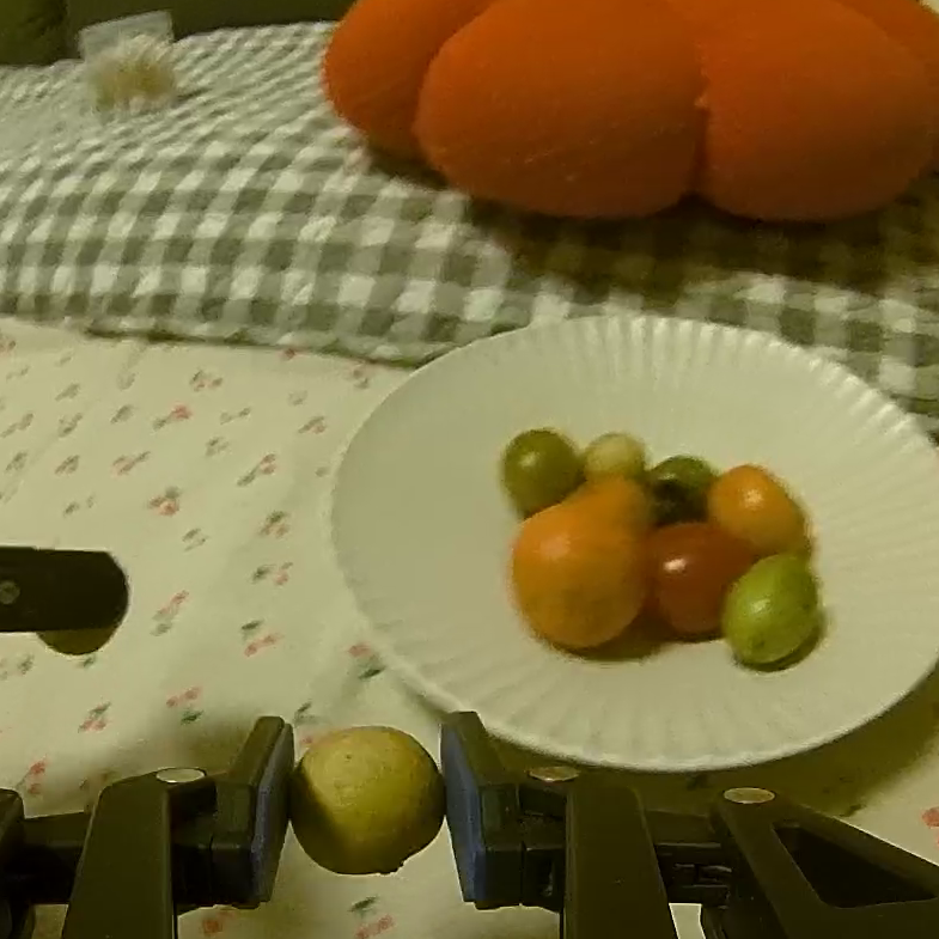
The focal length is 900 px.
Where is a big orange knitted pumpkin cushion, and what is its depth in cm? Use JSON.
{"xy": [752, 80], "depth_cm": 31.3}
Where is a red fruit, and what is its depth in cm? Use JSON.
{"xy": [700, 561], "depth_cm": 25.8}
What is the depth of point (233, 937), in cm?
22.3
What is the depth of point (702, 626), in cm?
26.0
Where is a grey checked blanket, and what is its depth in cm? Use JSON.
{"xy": [235, 215], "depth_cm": 45.0}
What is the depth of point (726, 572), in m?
0.257
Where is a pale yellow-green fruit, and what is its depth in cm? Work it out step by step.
Position in the image: (367, 788)
Endpoints: (366, 727), (366, 873)
Span in the image = 873 − 727 = 146 px
True span ≈ 2.2 cm
Depth = focal length × true span / span in the image = 900 × 2.2 / 146 = 13.6 cm
